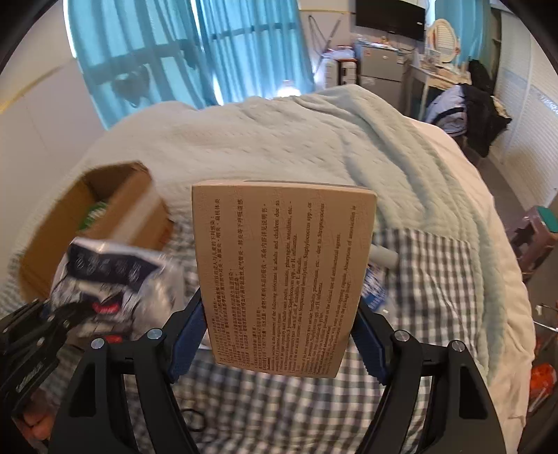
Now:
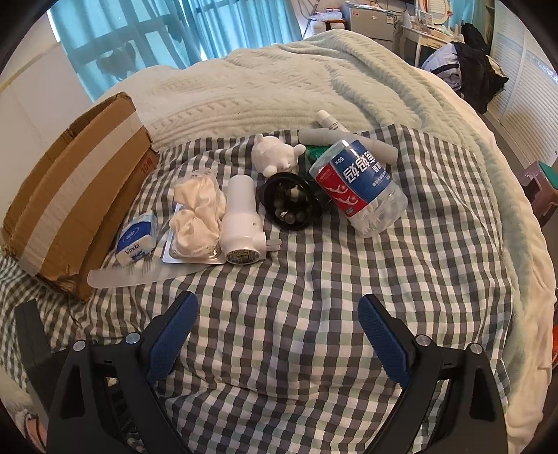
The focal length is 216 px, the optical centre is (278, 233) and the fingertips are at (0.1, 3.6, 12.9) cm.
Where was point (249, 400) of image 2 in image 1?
[259, 446]
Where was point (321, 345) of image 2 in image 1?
[317, 418]
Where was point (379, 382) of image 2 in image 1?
[356, 439]
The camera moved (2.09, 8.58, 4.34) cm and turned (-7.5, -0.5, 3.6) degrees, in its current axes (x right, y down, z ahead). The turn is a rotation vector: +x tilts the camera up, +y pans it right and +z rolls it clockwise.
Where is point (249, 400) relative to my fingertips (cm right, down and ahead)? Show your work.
Match in image 1: (259, 446)
Lens distortion: too large to triangulate
Depth ≈ 15.6 cm
Right of the camera ≈ -2.7 cm
Down from the camera ≈ 15.5 cm
From the fingertips = (right, down, depth) - fingertips = (-2.7, 15.5, 15.6) - (0.1, 3.6, 12.9) = (-2.8, 11.9, 2.7) cm
Is that point where the fingertips would close? no
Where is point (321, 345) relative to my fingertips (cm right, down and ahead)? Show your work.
Match in image 1: (317, 418)
Lens distortion: too large to triangulate
Depth ≈ 14.5 cm
Right of the camera ≈ 3.2 cm
Down from the camera ≈ 8.4 cm
From the fingertips = (right, down, depth) - fingertips = (3.2, 8.4, 14.5) - (0.1, 3.6, 12.9) = (3.1, 4.8, 1.6) cm
Is that point where the fingertips would close? no
